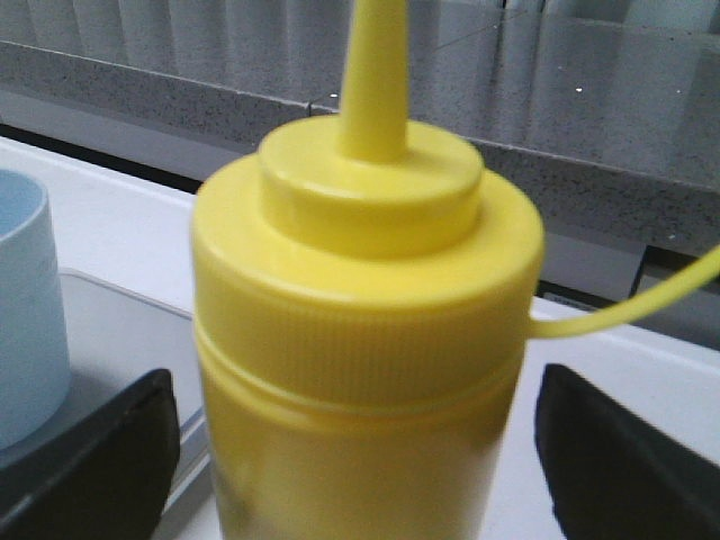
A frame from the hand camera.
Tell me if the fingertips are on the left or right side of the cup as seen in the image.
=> right
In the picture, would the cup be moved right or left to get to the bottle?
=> right
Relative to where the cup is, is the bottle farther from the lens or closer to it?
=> closer
